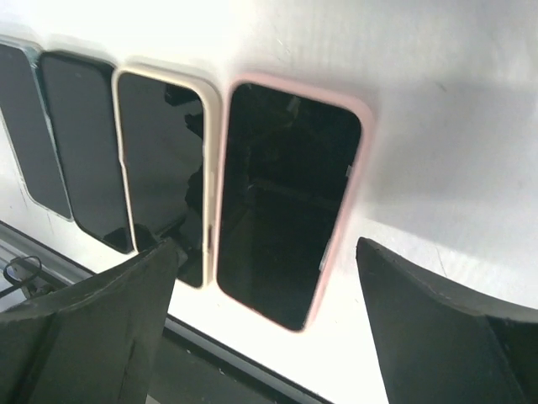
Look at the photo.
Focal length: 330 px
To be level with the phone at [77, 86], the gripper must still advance 11.6 centimeters.
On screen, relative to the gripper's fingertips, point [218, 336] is lower.
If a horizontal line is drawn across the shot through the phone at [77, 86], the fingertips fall below it.
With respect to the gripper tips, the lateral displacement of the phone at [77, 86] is 12.6 centimeters left.
